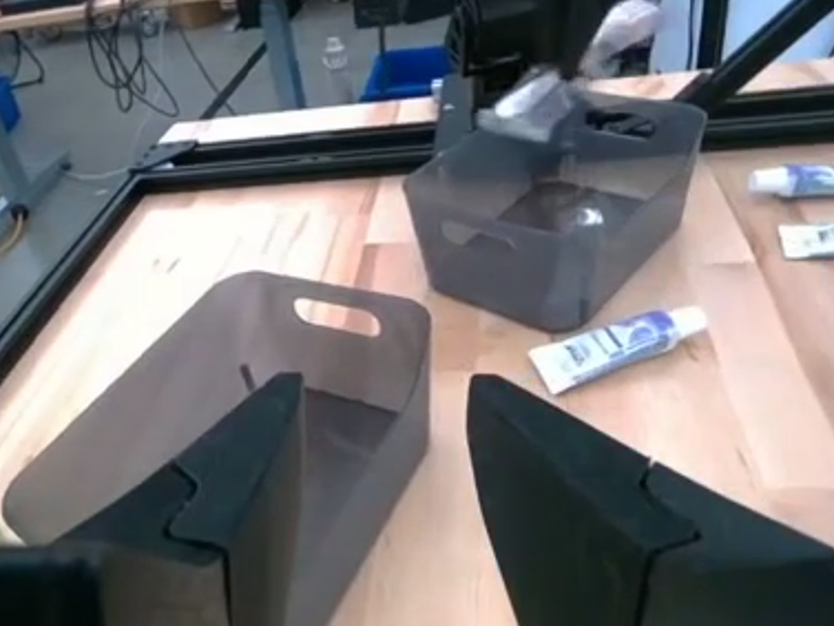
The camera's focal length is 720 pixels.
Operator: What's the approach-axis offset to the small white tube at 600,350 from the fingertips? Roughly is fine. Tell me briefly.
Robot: Roughly 11 in.
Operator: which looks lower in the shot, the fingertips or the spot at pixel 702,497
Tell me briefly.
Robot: In the shot, the spot at pixel 702,497 appears lower than the fingertips.
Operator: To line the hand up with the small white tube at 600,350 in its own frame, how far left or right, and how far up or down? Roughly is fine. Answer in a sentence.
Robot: Go 6 in right and 5 in down.
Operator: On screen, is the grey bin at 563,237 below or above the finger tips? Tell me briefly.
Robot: The grey bin at 563,237 appears above the finger tips in the photo.
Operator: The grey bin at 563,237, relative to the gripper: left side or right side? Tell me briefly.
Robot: Right!
